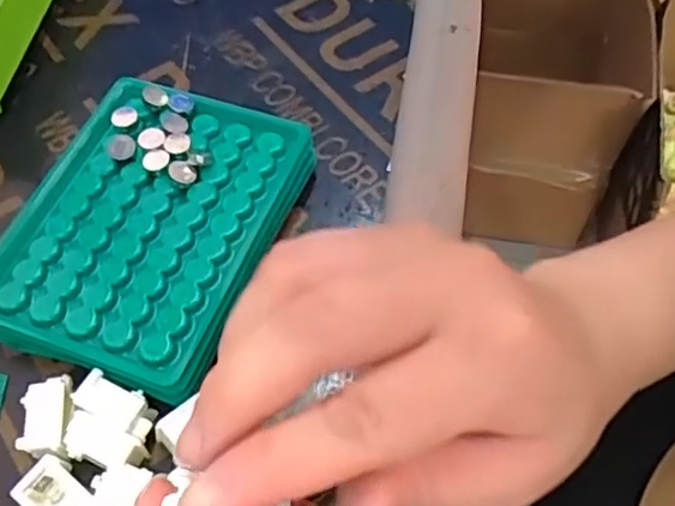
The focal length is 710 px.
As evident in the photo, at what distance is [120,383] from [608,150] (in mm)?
873

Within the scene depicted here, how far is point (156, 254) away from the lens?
27.8cm

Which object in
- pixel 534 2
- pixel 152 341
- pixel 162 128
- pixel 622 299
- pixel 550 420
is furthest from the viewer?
pixel 534 2

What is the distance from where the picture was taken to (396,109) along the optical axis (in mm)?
347

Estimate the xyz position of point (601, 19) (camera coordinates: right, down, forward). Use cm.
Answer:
(42.1, -37.1, 117.6)

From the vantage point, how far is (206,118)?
1.034ft

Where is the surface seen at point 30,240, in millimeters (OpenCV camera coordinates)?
(-123, -5, 282)

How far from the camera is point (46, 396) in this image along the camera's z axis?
0.249 metres

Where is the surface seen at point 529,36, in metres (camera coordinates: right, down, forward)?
(0.317, -0.357, 1.214)

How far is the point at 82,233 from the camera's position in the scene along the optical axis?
0.285 m

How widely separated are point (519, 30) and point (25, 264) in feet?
3.564

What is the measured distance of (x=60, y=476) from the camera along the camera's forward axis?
9.35 inches

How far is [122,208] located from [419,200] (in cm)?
12.4

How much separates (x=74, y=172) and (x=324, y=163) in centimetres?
10.8

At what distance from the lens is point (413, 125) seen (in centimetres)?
34.0

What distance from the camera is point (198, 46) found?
371 millimetres

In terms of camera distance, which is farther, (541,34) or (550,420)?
(541,34)

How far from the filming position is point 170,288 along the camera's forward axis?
0.883 feet

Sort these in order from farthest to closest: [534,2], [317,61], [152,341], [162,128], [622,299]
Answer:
[534,2] → [317,61] → [162,128] → [152,341] → [622,299]

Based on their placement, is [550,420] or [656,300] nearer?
[550,420]

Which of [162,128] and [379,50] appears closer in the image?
[162,128]

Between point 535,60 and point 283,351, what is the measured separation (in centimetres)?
120.7

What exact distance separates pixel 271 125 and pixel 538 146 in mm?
752
